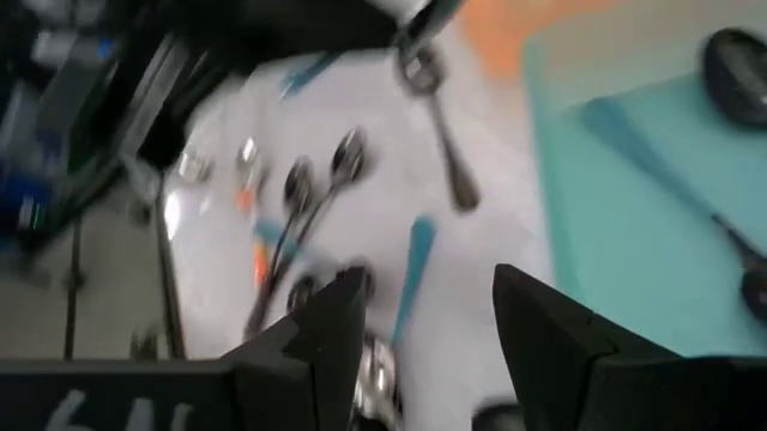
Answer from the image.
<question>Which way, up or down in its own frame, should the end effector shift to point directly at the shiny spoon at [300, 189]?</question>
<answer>down</answer>
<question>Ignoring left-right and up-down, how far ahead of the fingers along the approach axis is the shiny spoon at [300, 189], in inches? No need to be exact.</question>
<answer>10</answer>
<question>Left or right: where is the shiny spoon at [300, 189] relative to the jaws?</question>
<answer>left</answer>
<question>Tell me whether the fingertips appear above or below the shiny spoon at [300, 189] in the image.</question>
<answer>below</answer>
